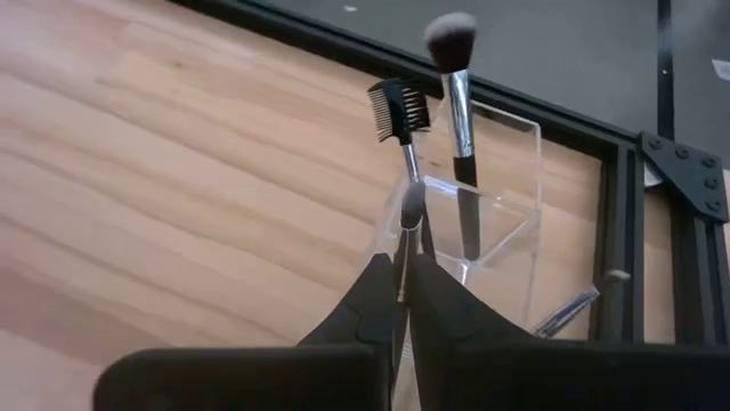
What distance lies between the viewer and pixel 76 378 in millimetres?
192

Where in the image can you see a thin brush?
(410, 223)

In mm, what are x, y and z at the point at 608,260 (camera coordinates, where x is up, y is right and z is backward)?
(-35, 162, -241)

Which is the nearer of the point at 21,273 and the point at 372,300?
the point at 372,300

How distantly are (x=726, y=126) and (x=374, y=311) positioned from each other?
2223mm

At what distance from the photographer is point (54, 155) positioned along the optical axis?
253 mm

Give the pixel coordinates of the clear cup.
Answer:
(485, 211)

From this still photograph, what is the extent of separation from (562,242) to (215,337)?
0.775 feet

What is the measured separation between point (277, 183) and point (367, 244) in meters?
0.077

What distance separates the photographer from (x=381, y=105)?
0.543 ft

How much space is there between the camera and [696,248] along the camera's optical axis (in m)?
0.247

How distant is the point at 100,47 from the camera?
0.999 ft

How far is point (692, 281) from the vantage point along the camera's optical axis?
0.240 meters

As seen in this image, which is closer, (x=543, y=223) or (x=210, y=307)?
(x=210, y=307)

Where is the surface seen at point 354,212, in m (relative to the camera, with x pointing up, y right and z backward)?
(-0.004, -0.005, -0.255)

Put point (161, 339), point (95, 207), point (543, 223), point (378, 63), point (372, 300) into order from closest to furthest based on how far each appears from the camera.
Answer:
point (372, 300) < point (161, 339) < point (95, 207) < point (543, 223) < point (378, 63)

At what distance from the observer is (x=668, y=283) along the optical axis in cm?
25.1

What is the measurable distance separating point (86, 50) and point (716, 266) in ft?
1.633

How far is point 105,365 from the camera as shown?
0.196 meters
